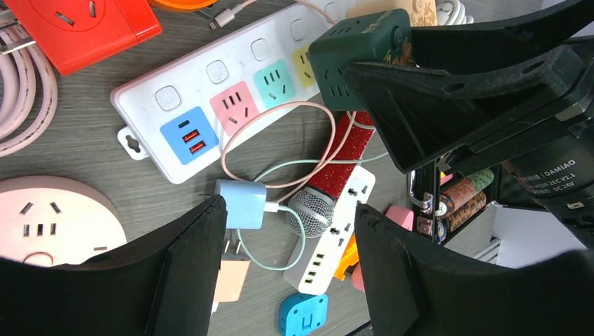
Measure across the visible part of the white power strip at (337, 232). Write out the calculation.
Physical size ≈ 16.0 cm
Edges: (298, 291), (375, 178)
Size in the image = √((375 − 298)² + (291 − 178)²) = 137 px
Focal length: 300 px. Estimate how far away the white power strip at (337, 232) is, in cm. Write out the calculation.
Depth = focal length × physical size ÷ size in the image = 300 × 16.0 ÷ 137 = 35.0 cm
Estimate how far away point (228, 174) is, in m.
0.271
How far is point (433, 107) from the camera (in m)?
0.168
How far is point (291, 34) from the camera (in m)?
0.257
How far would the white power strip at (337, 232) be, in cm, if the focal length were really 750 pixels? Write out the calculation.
Depth = focal length × physical size ÷ size in the image = 750 × 16.0 ÷ 137 = 87.6 cm
